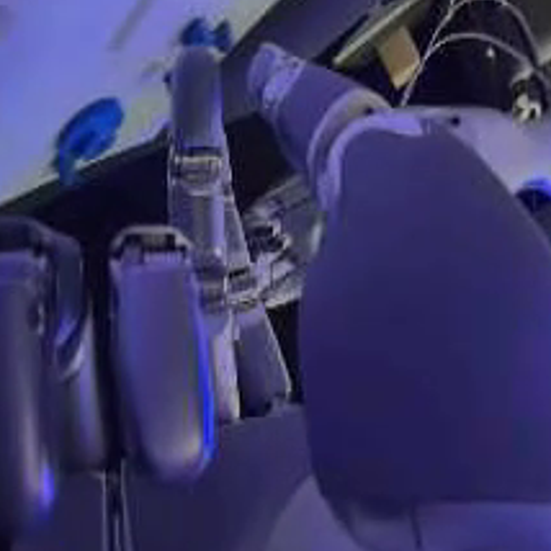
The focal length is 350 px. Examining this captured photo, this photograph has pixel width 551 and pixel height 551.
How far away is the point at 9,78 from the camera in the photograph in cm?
14.0

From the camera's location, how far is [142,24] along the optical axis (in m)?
0.188

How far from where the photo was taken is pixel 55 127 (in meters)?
0.219

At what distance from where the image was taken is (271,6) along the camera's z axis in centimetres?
29.2

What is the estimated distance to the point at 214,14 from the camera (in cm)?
23.0

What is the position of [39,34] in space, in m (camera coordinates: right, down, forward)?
(-0.119, -0.090, 0.132)

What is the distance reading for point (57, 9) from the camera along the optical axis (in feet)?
0.416

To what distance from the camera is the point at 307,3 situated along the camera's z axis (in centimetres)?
34.3

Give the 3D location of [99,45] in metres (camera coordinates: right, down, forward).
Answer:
(-0.110, -0.108, 0.176)

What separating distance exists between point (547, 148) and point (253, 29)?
39.0cm

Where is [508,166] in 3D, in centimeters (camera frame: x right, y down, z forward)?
(27.9, -9.7, 34.9)

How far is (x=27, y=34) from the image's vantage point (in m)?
0.125

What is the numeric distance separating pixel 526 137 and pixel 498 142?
5.6 cm

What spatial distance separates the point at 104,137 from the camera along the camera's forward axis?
25.8 centimetres
